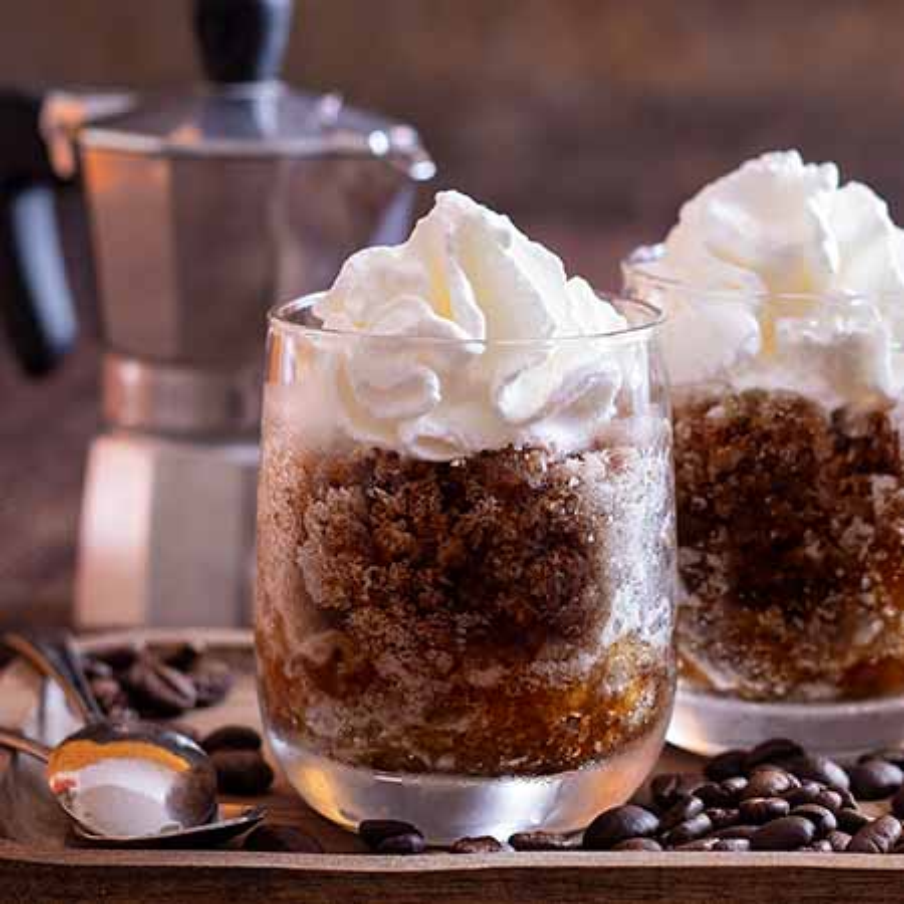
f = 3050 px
Would the whipped cream swirl located at (467,340) make it through a 9 centimeters-wide passage?

yes

What is the depth value of the whipped cream swirl located at (467,340)?

~50.8 centimeters

What is the true length of the glass rim located at (308,300), not its size in pixels?

~6.9 centimeters

Sanity check: how long is the coffee bean located at (282,840) really?

~1.3 centimeters

how far away is the whipped cream swirl located at (467,340) from the glass rim located at (308,300)

~4.8 centimeters

Depth to the glass rim located at (308,300), please.

~54.5 centimeters

